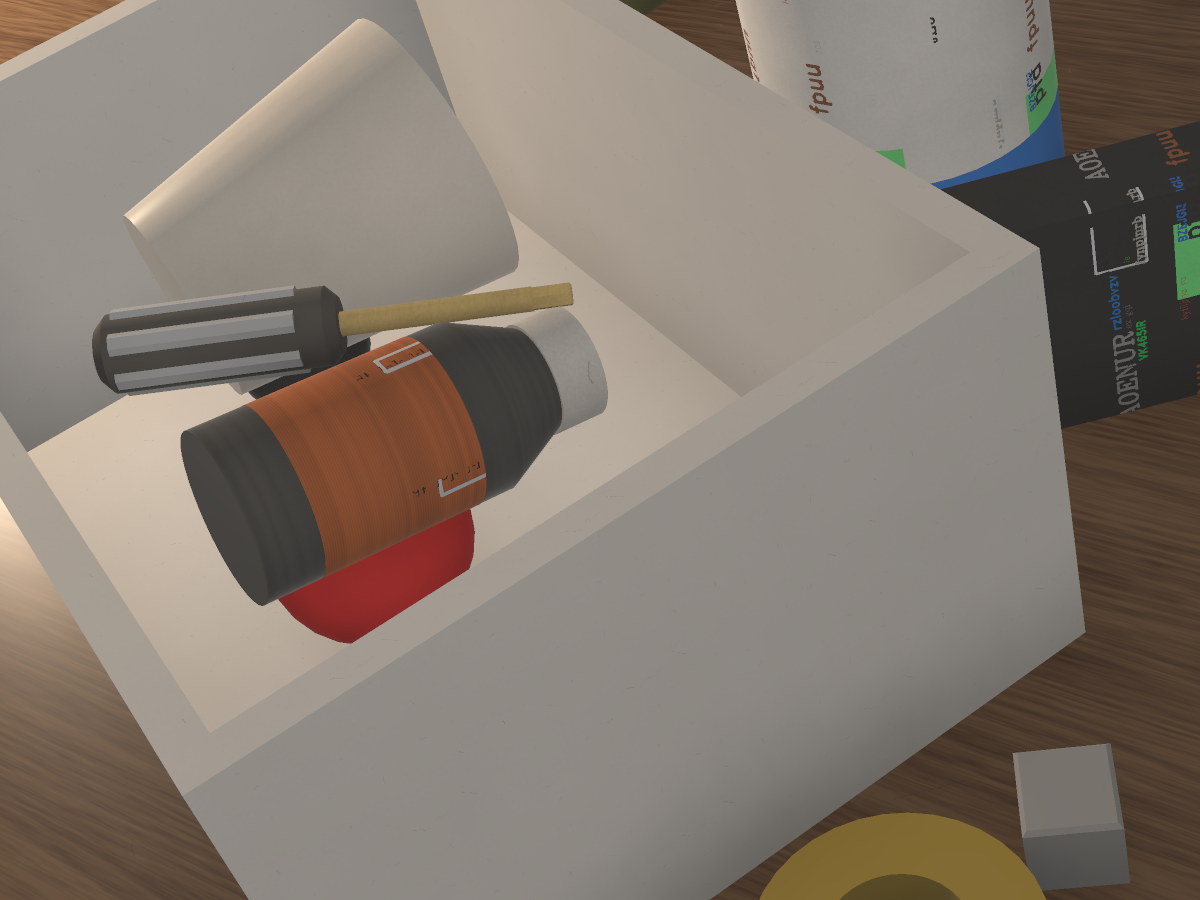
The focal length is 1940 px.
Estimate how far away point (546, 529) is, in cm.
37.1
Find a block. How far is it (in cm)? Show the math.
Location: (1071, 817)
Endpoints: (1063, 748), (1079, 886)
Size in the image = √((1079 - 1063)² + (886 - 748)²) = 139 px
True size ≈ 3.0 cm
Depth = focal length · true size / size in the image = 1940 · 3.0 / 139 = 41.9 cm
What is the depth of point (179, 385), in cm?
49.1
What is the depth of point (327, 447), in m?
0.444
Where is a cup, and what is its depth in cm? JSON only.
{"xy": [333, 192], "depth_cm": 51.7}
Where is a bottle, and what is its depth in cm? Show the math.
Location: (386, 445)
Endpoints: (207, 526), (594, 346)
Size in the image = √((594 - 207)² + (526 - 346)²) = 427 px
True size ≈ 10.4 cm
Depth = focal length · true size / size in the image = 1940 · 10.4 / 427 = 47.3 cm
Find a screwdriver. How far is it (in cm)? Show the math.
Location: (269, 333)
Endpoints: (93, 356), (572, 293)
Size in the image = √((572 - 93)² + (356 - 293)²) = 483 px
True size ≈ 12.0 cm
Depth = focal length · true size / size in the image = 1940 · 12.0 / 483 = 48.2 cm
